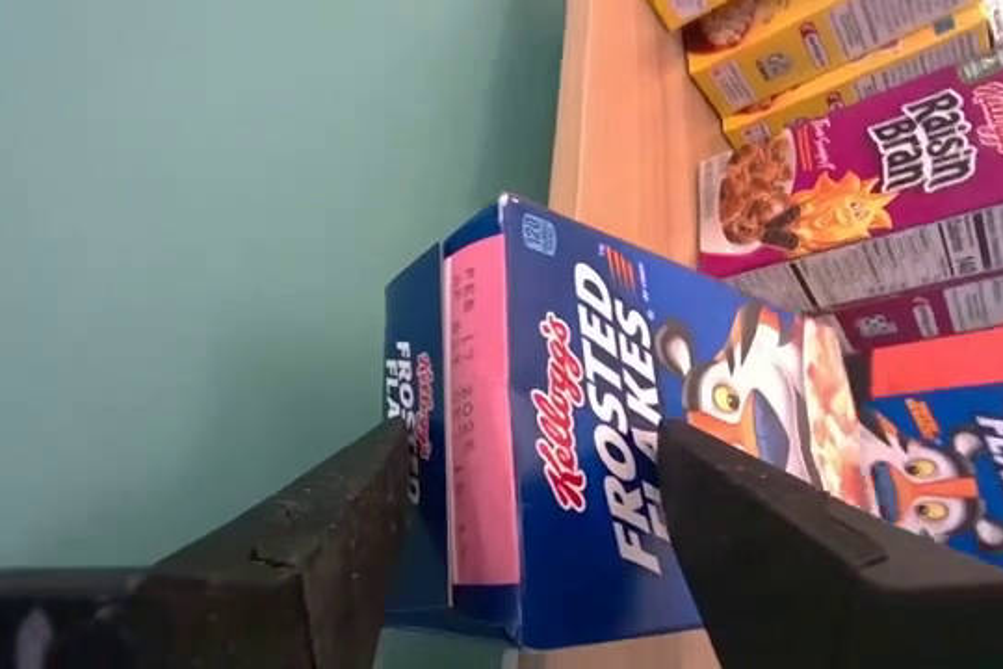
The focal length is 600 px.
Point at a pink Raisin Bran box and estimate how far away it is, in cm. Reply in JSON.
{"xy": [896, 197], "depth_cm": 21.1}
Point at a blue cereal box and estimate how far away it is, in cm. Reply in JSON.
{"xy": [963, 396], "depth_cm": 20.6}
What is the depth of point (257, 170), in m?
0.155
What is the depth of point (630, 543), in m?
0.093
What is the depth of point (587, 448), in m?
0.093
